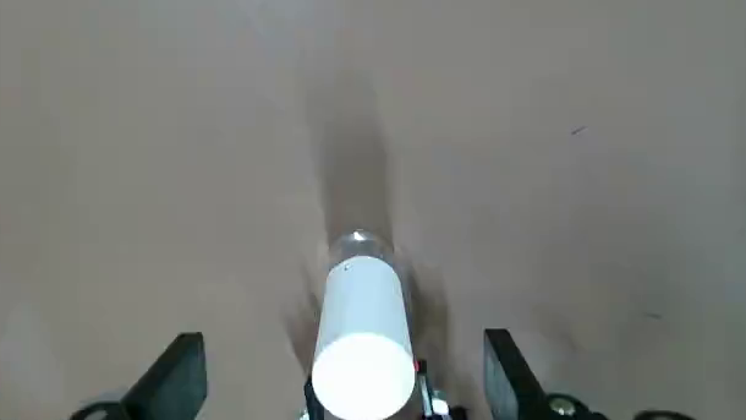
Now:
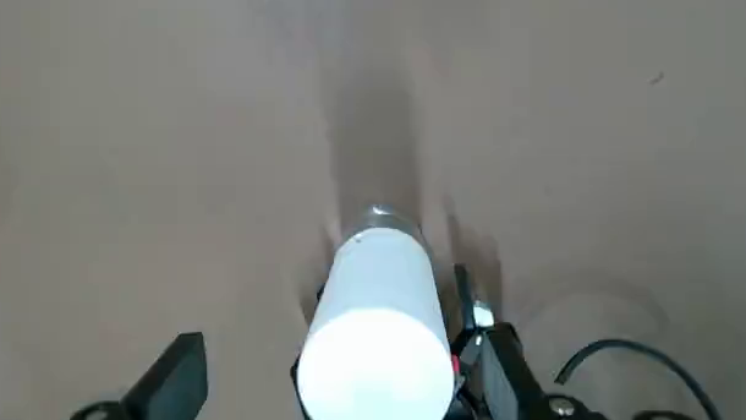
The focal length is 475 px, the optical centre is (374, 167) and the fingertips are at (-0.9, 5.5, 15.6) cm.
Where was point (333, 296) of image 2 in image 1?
[331, 319]
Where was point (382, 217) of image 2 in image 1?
[362, 242]
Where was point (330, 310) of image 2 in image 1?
[331, 332]
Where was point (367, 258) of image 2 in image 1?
[354, 288]
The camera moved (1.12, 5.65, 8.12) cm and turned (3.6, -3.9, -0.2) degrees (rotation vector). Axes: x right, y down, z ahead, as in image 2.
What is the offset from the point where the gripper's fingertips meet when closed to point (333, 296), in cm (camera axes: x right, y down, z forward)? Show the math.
Match in image 1: (331, 319)
Lens distortion: small
With the camera's turn undone = (331, 319) rotated by (-3.6, 3.9, 0.2) degrees = (362, 352)
Disparity in y = 352 - 296 = 56 px
Pixels from centre = 352 - 167 = 185 px
Depth = (focal length * move down - pixels from centre * move ahead) / disparity = (475 * 5.65 - 185 * 8.12) / 56 = (2683.75 - 1502.2) / 56 = 1181.55 / 56 = 21.1 cm
Right of the camera = (x - centre x) * depth / focal length = (333 - 374) * 21.1 / 475 = -1.8 cm
Down from the camera = (y - centre y) * depth / focal length = (296 - 167) * 21.1 / 475 = 5.7 cm
Offset = (right, down, depth) - fingertips = (-1.8, 5.7, 21.1) - (-0.9, 5.5, 15.6) = (-0.9, 0.2, 5.5) cm
Would closing now pinch that exact spot? no
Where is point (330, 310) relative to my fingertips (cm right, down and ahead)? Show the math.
Match in image 1: (331, 332)
Lens distortion: small
With the camera's turn undone = (331, 332) rotated by (-3.6, 3.9, 0.2) degrees = (362, 365)
Disparity in y = 365 - 310 = 55 px
Pixels from centre = 365 - 167 = 198 px
Depth = (focal length * move down - pixels from centre * move ahead) / disparity = (475 * 5.65 - 198 * 8.12) / 55 = (2683.75 - 1607.76) / 55 = 1075.99 / 55 = 19.6 cm
Right of the camera = (x - centre x) * depth / focal length = (330 - 374) * 19.6 / 475 = -1.8 cm
Down from the camera = (y - centre y) * depth / focal length = (310 - 167) * 19.6 / 475 = 5.9 cm
Offset = (right, down, depth) - fingertips = (-1.8, 5.9, 19.6) - (-0.9, 5.5, 15.6) = (-0.9, 0.4, 4.0) cm
Would closing now pinch that exact spot? no
